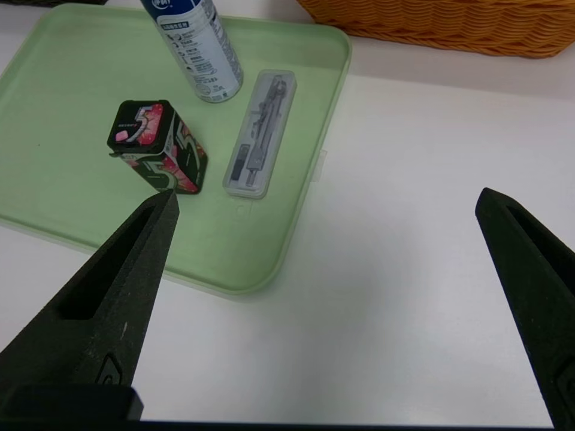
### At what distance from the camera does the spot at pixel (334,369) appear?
26.6 cm.

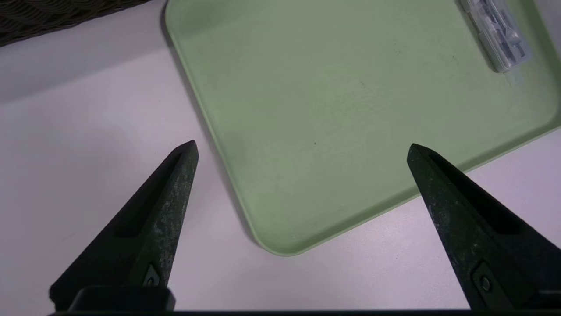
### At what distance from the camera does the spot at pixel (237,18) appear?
27.5 cm.

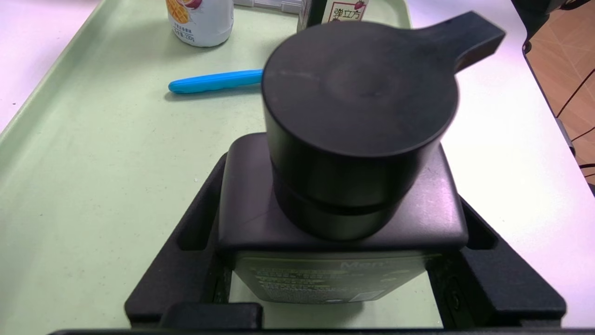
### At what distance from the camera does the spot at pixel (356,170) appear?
4.9 cm.

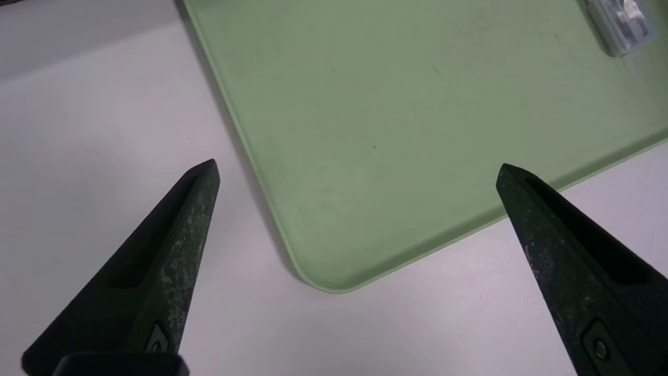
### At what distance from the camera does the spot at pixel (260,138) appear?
26.8 cm.

